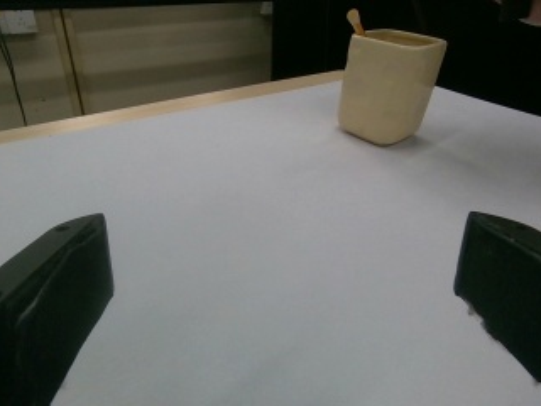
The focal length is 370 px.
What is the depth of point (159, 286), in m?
0.238
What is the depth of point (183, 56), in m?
1.603
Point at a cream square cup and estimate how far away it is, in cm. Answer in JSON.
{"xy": [396, 56], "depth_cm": 36.6}
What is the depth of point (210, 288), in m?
0.239
